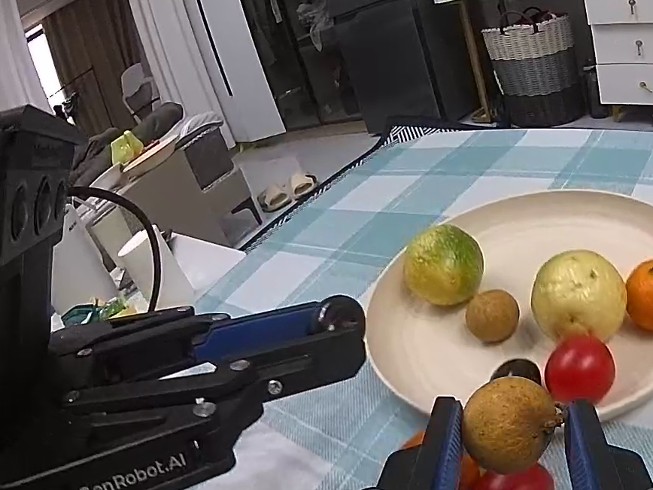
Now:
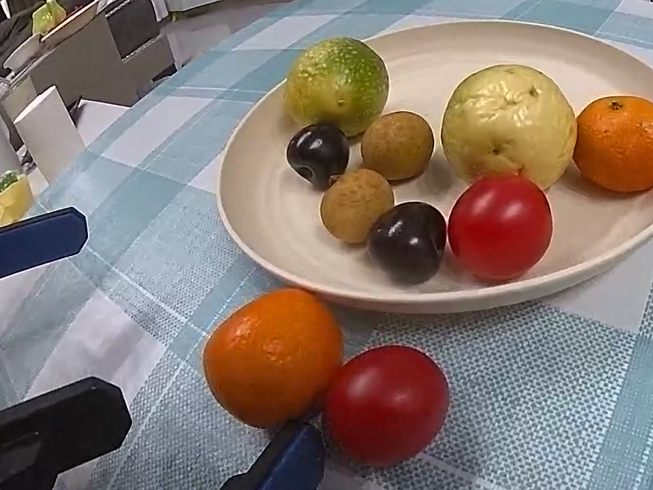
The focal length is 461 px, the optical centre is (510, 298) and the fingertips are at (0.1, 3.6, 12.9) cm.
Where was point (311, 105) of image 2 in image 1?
[430, 283]
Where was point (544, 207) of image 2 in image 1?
[608, 357]
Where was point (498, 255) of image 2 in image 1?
[579, 393]
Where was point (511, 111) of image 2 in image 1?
[578, 292]
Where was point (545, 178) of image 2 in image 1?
[607, 334]
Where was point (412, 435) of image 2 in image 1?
out of view
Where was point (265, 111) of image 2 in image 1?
[386, 282]
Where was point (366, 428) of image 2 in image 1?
out of view
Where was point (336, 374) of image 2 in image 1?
[479, 477]
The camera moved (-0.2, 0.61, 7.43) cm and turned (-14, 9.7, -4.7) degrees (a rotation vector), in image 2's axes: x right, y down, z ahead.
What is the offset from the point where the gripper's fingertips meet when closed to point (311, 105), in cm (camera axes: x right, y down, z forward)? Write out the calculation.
Same point in image 1: (430, 283)
Lens distortion: too large to triangulate
Depth ≈ 17.9 cm
Right of the camera ≈ -8.9 cm
Down from the camera ≈ -8.7 cm
From the fingertips = (right, down, depth) - fingertips = (-8.9, -8.7, 17.9) - (0.1, 3.6, 12.9) = (-9.0, -12.3, 5.0) cm
Between the fingers? no
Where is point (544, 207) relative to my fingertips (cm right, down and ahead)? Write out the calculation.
Same point in image 1: (608, 357)
Lens distortion: too large to triangulate
Depth ≈ 14.5 cm
Right of the camera = (x - centre x) · depth / focal length = (544 - 510) · 14.5 / 461 = 1.1 cm
Down from the camera = (y - centre y) · depth / focal length = (207 - 298) · 14.5 / 461 = -2.9 cm
From the fingertips = (right, down, depth) - fingertips = (1.1, -2.9, 14.5) - (0.1, 3.6, 12.9) = (1.0, -6.5, 1.6) cm
Between the fingers? no
